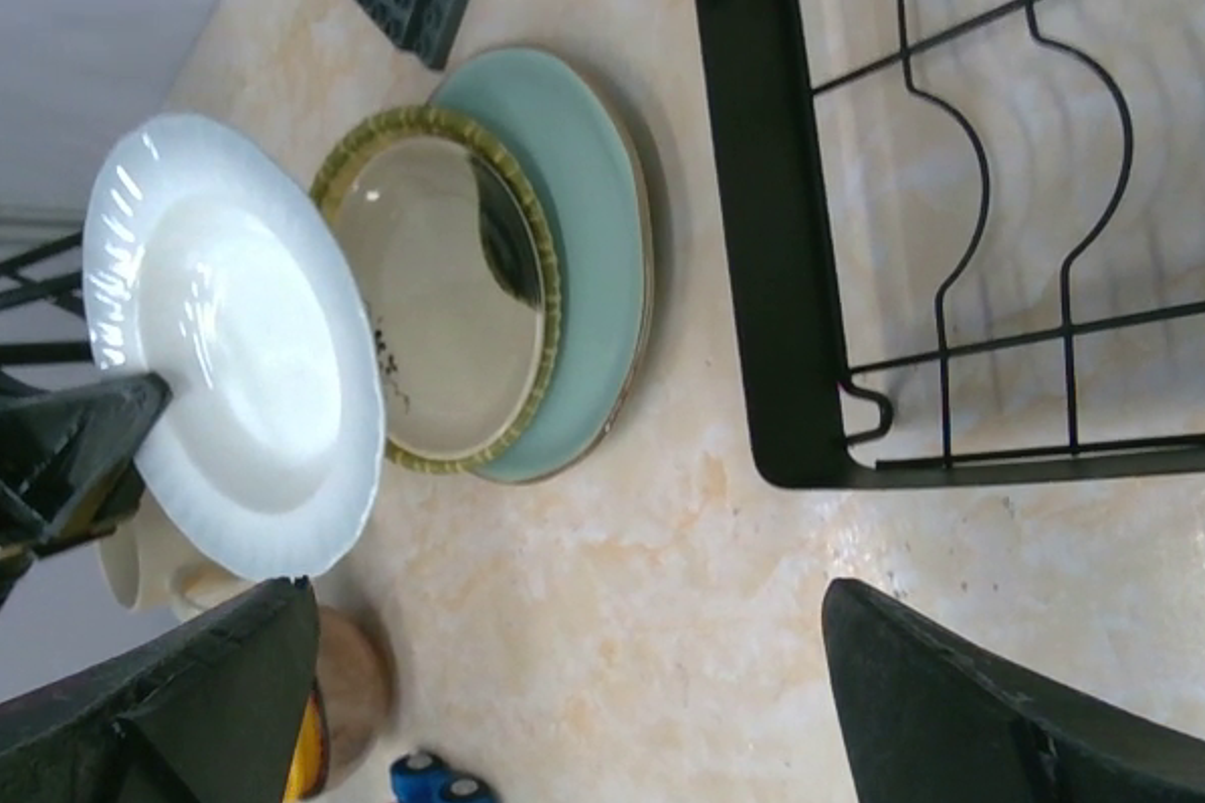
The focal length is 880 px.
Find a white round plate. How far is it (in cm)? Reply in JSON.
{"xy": [225, 311], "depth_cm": 36.0}
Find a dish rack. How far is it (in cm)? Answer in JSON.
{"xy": [814, 388], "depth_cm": 27.3}
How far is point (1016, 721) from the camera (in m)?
0.08
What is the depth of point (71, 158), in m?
0.80
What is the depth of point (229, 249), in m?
0.34
